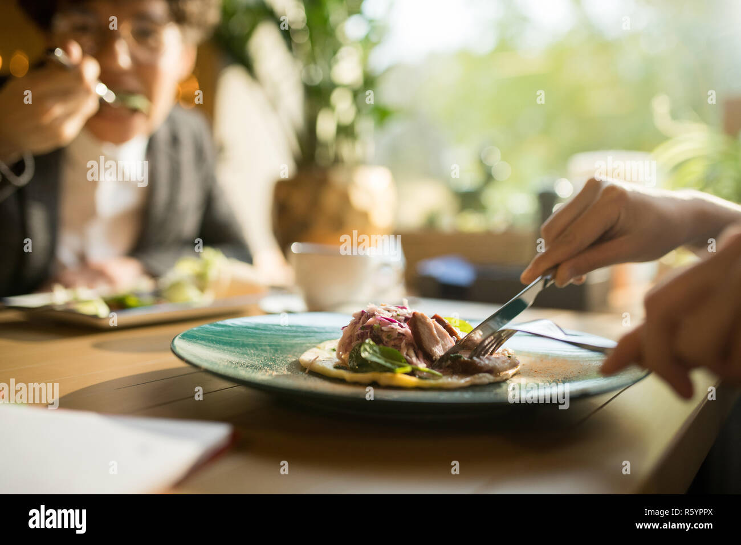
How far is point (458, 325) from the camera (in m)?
0.586
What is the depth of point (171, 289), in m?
0.805
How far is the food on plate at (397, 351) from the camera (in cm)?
47.9
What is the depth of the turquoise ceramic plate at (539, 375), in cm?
46.1
